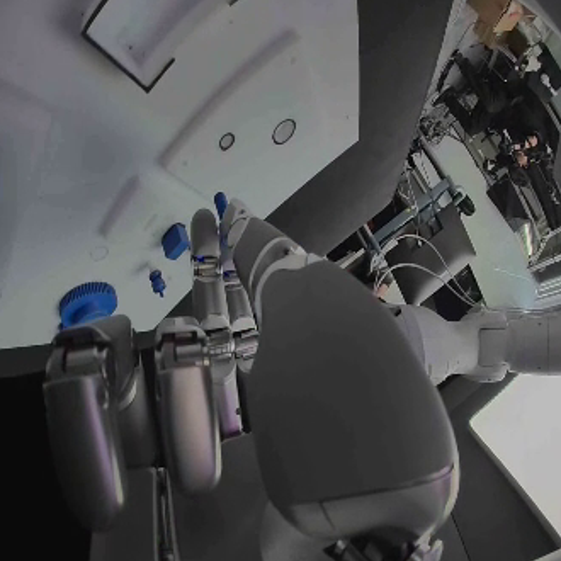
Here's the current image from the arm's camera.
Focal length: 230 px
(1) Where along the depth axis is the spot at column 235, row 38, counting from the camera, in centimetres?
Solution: From the viewpoint of this photo, the spot at column 235, row 38 is 10.1 cm away.
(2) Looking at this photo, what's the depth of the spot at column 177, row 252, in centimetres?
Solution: The camera is separated from the spot at column 177, row 252 by 19.4 cm.
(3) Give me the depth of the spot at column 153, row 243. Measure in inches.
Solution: The range from the camera to the spot at column 153, row 243 is 7.6 in.
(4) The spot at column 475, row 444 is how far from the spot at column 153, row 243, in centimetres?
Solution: The distance from the spot at column 153, row 243 to the spot at column 475, row 444 is 285.7 cm.
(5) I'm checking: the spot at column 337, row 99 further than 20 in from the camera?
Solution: no
